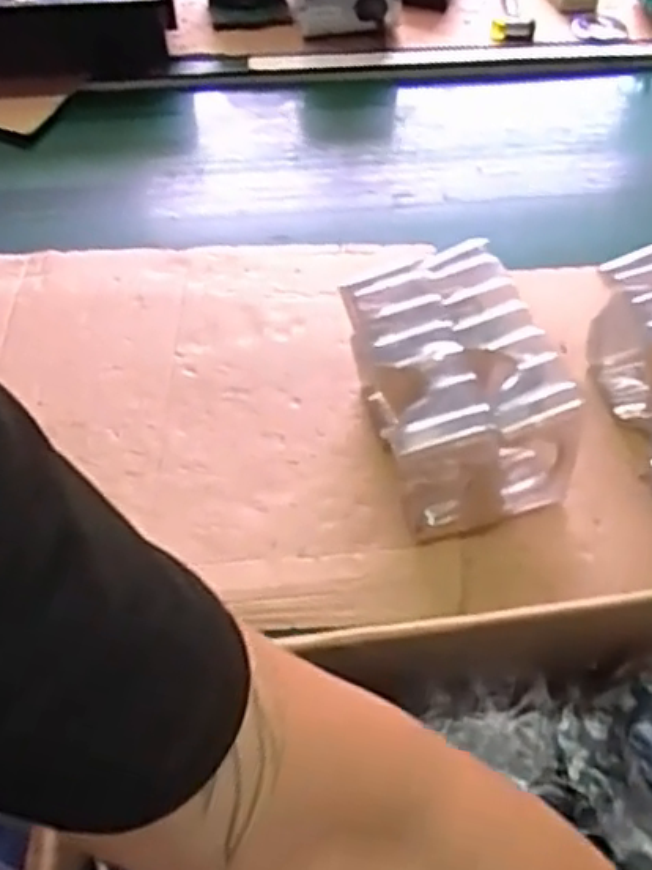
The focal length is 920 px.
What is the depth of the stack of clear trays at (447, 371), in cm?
71.1
